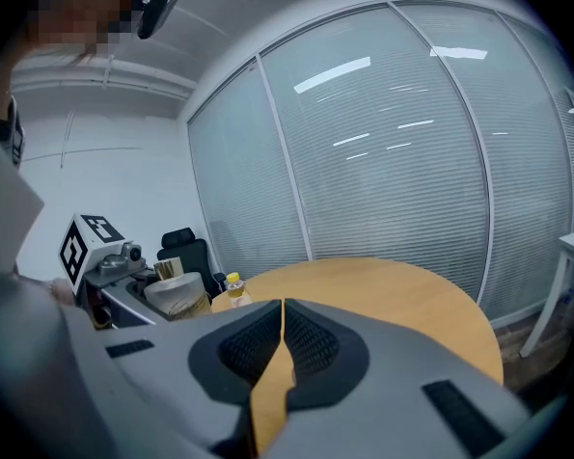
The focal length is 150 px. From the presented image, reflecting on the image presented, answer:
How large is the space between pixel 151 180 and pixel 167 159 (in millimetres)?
327

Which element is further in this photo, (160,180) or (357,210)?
(160,180)

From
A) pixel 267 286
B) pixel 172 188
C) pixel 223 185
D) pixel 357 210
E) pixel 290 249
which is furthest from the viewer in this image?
pixel 172 188

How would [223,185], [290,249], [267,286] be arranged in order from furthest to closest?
[223,185] → [290,249] → [267,286]

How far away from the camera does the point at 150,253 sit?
44.35 inches

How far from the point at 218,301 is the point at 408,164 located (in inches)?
45.35

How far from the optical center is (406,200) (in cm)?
61.7

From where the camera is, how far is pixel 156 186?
1.206m

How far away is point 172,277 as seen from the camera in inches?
4.83

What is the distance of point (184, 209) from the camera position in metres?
1.459

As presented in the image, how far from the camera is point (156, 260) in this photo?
1.164 metres

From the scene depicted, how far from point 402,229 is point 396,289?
0.381 m

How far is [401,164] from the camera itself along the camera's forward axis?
588 mm

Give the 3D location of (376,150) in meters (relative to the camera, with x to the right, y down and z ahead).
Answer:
(0.461, -0.400, 0.630)

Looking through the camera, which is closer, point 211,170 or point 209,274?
point 211,170

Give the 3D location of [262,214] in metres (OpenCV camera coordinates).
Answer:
(-0.176, -0.109, 1.054)

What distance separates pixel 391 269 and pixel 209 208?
4.970 feet

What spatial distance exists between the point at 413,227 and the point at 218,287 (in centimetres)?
171.7

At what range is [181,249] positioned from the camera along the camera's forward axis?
4.213 feet

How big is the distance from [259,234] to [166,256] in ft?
3.331

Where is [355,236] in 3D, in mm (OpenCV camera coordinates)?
(388, 41, 787)

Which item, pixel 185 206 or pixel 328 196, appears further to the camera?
pixel 185 206

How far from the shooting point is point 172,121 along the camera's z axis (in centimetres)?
131.2
